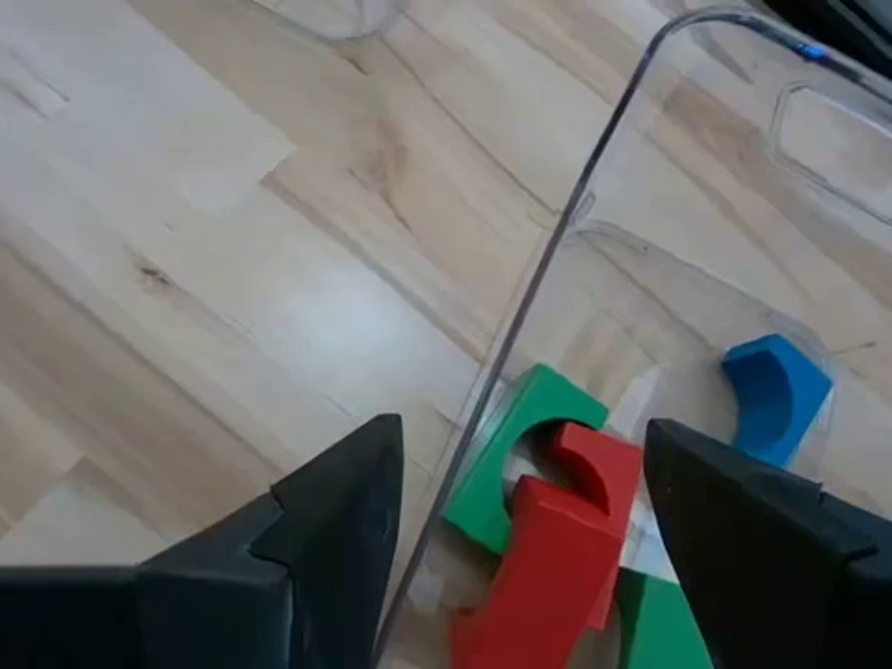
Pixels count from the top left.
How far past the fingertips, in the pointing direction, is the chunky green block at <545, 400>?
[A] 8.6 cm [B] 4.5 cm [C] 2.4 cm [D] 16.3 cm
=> [A] 8.6 cm
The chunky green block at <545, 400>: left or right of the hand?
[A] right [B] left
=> [A] right
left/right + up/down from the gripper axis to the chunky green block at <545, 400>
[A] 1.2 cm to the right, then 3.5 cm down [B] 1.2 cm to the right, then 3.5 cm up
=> [A] 1.2 cm to the right, then 3.5 cm down
